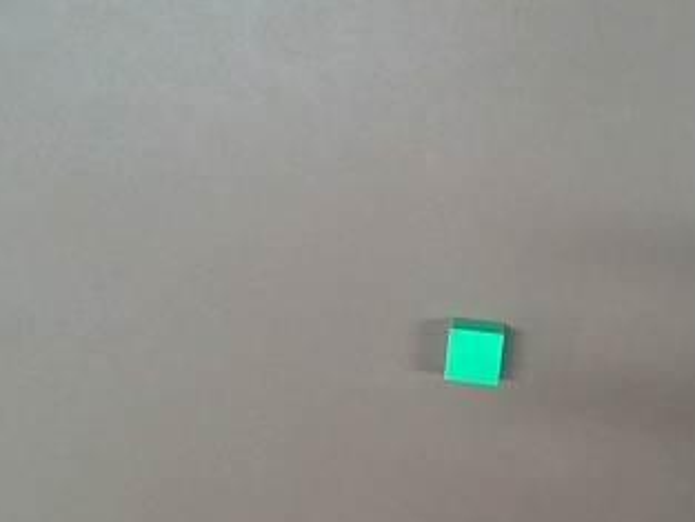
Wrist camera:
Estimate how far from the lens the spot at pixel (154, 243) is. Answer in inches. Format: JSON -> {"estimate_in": 23.6}
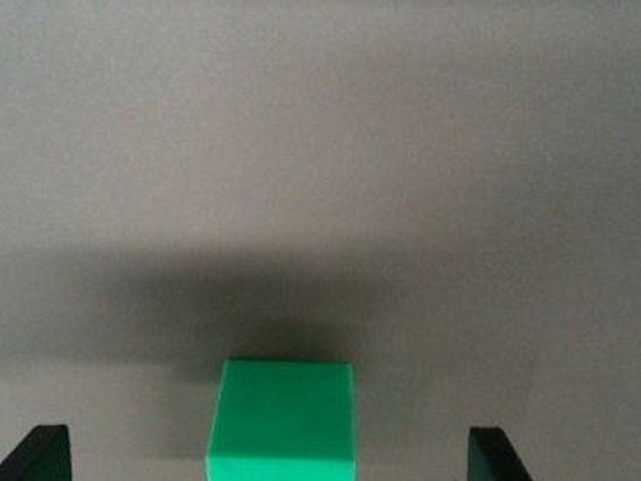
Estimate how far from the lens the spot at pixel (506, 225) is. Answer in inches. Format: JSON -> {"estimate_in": 6.2}
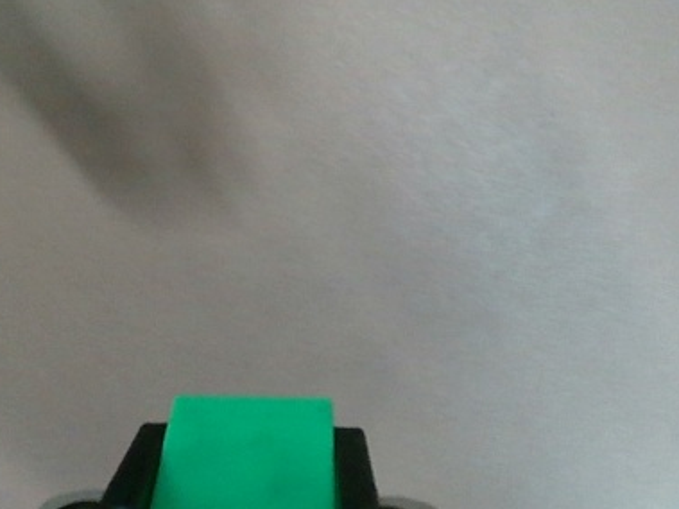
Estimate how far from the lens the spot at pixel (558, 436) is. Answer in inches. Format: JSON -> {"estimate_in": 9.9}
